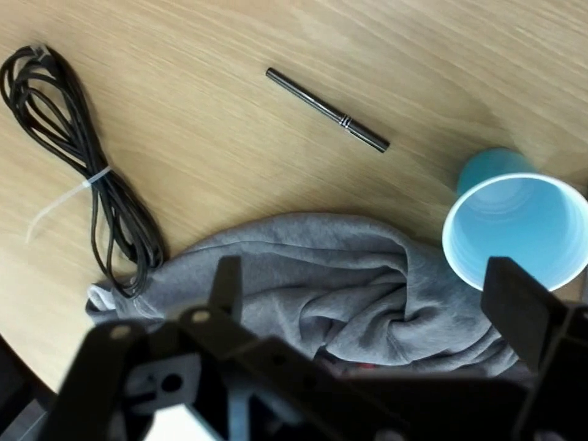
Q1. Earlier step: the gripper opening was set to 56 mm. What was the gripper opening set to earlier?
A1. 56 mm

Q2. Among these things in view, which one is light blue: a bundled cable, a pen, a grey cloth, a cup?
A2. cup

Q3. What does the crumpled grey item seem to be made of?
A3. soft fabric

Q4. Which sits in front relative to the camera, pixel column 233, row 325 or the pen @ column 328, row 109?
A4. pixel column 233, row 325

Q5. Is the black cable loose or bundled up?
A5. bundled with a tie

